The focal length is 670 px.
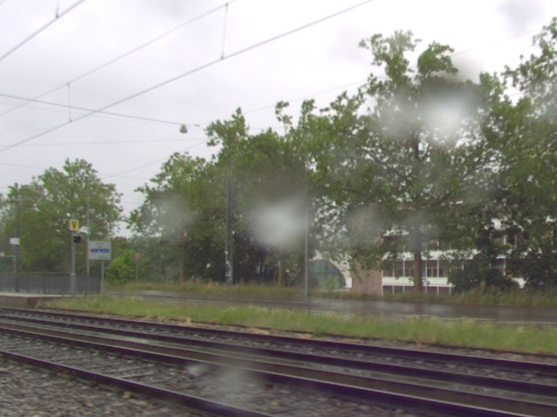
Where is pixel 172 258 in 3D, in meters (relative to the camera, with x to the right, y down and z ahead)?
(-8.02, 3.81, 53.57)

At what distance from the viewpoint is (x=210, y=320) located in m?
17.8

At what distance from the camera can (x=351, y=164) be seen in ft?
126

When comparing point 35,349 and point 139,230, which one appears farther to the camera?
point 139,230

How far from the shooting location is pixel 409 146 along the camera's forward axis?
1250 inches

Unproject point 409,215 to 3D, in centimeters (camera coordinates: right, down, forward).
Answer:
(785, 38, 3963)

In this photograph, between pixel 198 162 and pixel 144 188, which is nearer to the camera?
pixel 198 162

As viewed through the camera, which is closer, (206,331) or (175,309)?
(206,331)

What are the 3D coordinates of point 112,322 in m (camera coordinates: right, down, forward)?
(-4.48, 3.08, 19.25)

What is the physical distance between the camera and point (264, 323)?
16045 mm

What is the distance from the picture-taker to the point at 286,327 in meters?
15.5

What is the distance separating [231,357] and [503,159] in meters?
23.9

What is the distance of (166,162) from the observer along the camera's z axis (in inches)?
2120

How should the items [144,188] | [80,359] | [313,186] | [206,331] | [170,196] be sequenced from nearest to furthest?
[80,359] → [206,331] → [313,186] → [170,196] → [144,188]

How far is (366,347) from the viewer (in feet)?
37.1

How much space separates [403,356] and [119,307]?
14.3 metres

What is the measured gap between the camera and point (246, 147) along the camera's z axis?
134 feet

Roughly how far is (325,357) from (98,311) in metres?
15.1

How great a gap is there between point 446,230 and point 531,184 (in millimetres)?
8137

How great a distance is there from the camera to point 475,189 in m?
31.1

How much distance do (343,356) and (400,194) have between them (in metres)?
26.1

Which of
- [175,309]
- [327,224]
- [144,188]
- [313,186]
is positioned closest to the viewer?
[175,309]

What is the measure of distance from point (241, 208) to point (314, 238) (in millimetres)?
13957
